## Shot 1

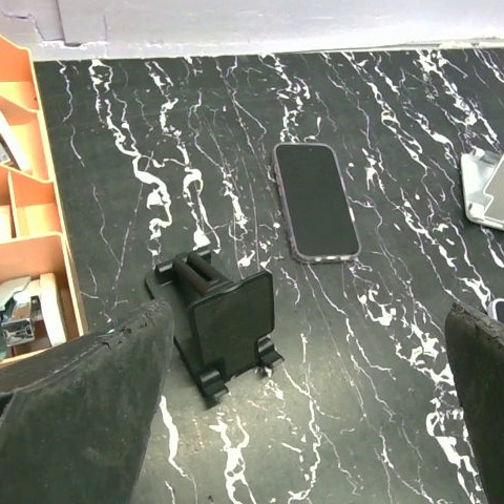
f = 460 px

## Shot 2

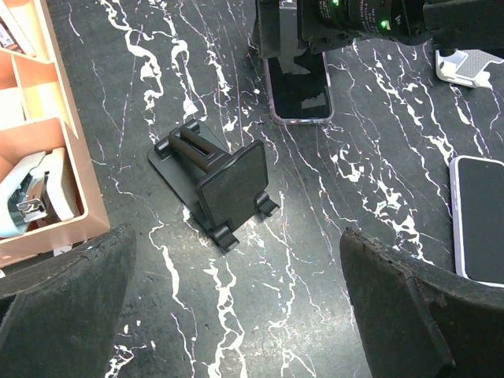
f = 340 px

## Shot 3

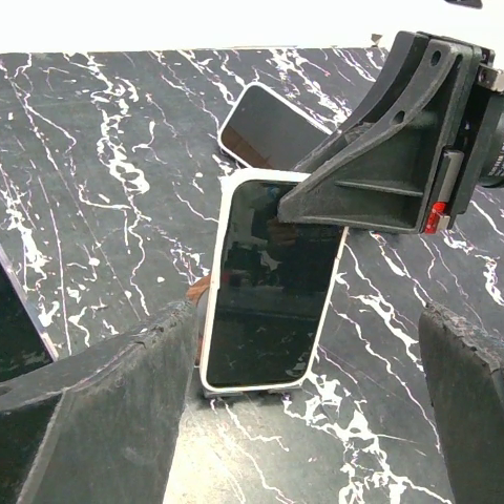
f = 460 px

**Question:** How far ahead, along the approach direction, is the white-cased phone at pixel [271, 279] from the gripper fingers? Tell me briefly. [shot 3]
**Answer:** 8.1 cm from the fingertips.

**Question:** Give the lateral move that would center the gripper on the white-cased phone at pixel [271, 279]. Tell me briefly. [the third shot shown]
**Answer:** My estimate is 2.3 cm left.

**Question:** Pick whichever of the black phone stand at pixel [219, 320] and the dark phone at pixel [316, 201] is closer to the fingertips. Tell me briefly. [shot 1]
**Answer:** It's the black phone stand.

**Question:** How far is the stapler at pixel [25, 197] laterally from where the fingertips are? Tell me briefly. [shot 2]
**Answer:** Best guess: 14.8 cm left.

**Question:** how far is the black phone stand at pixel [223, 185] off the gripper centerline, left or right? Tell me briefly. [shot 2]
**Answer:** It's 1.3 cm left.

